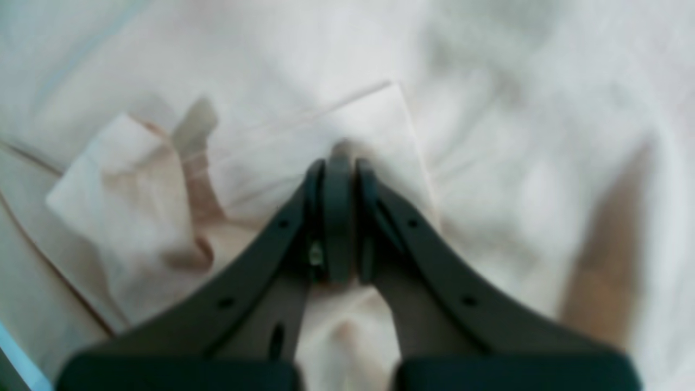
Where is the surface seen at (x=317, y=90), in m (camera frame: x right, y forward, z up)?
(-0.014, 0.130, 0.046)

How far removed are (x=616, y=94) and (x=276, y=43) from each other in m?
0.139

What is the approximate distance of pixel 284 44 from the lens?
13.3 centimetres

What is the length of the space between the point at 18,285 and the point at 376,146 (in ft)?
0.620

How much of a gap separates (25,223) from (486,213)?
0.220m

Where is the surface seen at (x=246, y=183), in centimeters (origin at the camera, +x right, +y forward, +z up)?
(-4.6, 13.5, 0.6)

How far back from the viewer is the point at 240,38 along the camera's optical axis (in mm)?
136

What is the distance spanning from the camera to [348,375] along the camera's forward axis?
133 millimetres

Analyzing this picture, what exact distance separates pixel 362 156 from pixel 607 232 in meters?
0.101

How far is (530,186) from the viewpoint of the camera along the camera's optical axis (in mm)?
118

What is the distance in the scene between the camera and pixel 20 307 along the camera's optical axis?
0.146 metres

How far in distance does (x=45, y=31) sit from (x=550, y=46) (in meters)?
0.244

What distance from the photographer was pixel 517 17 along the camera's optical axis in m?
0.116

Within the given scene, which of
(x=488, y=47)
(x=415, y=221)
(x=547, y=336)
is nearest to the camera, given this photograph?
(x=547, y=336)

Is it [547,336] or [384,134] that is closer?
[547,336]

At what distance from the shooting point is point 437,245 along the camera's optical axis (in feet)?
0.249

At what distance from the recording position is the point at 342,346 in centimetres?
12.9

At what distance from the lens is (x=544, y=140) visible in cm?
11.7

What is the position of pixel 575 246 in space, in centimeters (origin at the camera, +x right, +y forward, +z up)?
(9.0, 11.7, -2.0)

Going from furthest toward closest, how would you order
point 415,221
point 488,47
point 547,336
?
point 488,47, point 415,221, point 547,336

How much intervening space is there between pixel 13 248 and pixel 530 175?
245mm
